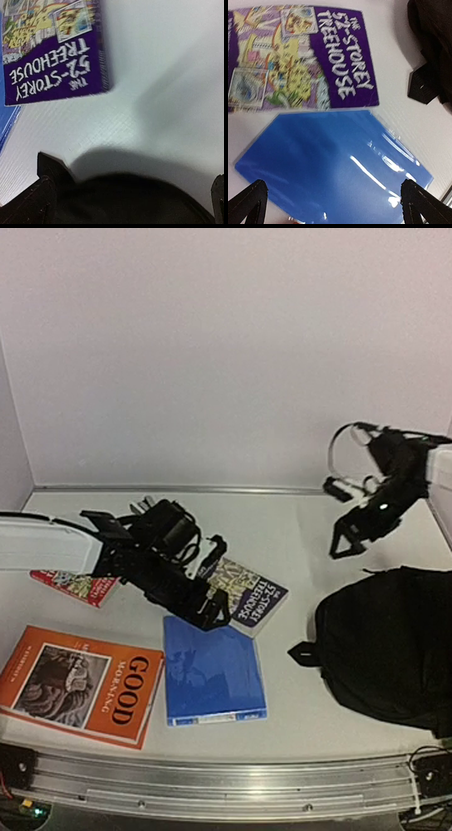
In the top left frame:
Input: gripper pushed 7.1 cm where it points... still short of the bag seen at (128, 202)?
a) Yes
b) No
Output: b) No
Input: How far across, left or right, is the purple book seen at (51, 37) from the jaws?
a) right by 9.4 cm
b) left by 9.4 cm
Output: b) left by 9.4 cm
Input: Looking at the image, how far left or right of the fingertips is the bag seen at (128, 202)?
Output: Left by 0.9 cm
